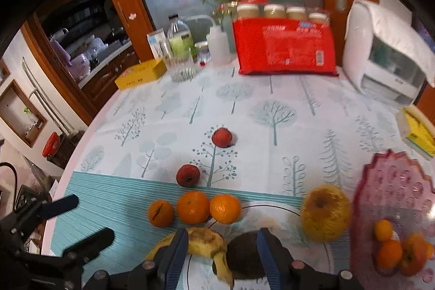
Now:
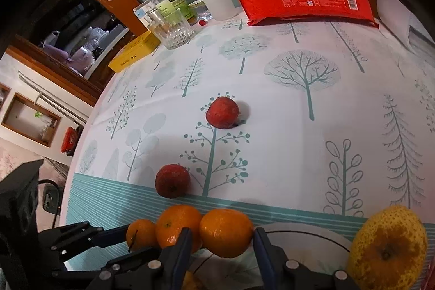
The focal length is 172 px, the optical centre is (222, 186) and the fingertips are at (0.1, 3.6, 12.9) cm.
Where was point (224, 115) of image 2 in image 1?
[224, 139]
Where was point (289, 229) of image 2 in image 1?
[262, 204]
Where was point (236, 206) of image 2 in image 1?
[229, 192]
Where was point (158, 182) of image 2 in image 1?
[180, 174]
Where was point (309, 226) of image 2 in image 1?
[274, 202]
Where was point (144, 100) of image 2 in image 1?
[155, 120]
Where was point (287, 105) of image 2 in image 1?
[261, 136]
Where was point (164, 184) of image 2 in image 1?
[184, 176]
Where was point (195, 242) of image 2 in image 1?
[206, 215]
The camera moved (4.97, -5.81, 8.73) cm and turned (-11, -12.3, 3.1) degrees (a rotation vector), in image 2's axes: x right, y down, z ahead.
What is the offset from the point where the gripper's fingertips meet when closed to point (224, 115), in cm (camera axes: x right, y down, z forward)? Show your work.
Same point in image 1: (224, 139)
Lens distortion: small
With the camera's turn undone = (224, 139) rotated by (11, 12.3, -3.1) degrees = (260, 98)
Disparity in x = 260 − 224 = 36 px
Pixels from centre = 260 − 222 = 38 px
Depth = (focal length × move right − pixels from centre × move ahead) / disparity = (172 × 4.97 − 38 × 8.73) / 36 = (854.84 − 331.74) / 36 = 523.1 / 36 = 14.5 cm
Right of the camera ≈ 0.1 cm
Down from the camera ≈ -6.4 cm
Offset = (right, down, depth) − fingertips = (0.1, -6.4, 14.5) − (0.1, 3.6, 12.9) = (0.0, -10.0, 1.6) cm
Between the fingers? no
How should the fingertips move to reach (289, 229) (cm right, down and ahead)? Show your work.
Same point in image 1: (262, 204)
Lens distortion: small
With the camera's turn undone = (262, 204) rotated by (11, 12.3, -3.1) degrees = (304, 167)
Disparity in y = 167 − 229 = -62 px
Pixels from centre = 167 − 186 = -19 px
Depth = (focal length × move down − pixels from centre × move ahead) / disparity = (172 × (-5.81) − (-19) × 8.73) / (-62) = (-999.32 − (-165.87)) / (-62) = -833.45 / (-62) = 13.4 cm
Right of the camera ≈ 5.6 cm
Down from the camera ≈ 3.6 cm
Offset = (right, down, depth) − fingertips = (5.6, 3.6, 13.4) − (0.1, 3.6, 12.9) = (5.5, 0.0, 0.5) cm
Between the fingers? no
